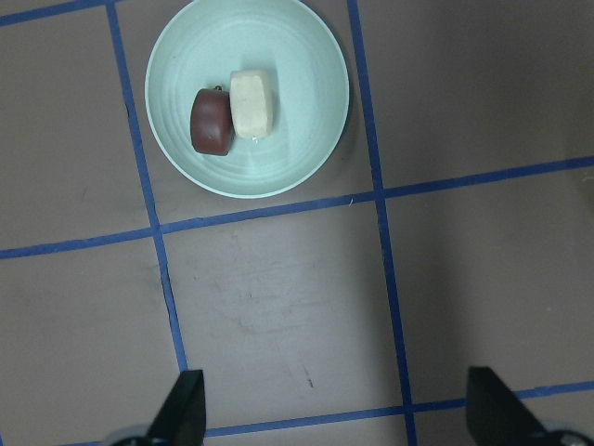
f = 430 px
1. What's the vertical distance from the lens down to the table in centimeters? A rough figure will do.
45
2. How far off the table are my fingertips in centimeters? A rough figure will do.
30
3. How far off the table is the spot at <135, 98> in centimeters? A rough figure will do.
0
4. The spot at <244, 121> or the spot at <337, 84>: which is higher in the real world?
spot at <244, 121>
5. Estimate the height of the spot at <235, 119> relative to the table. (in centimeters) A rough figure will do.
4
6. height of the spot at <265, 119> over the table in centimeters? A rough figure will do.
4
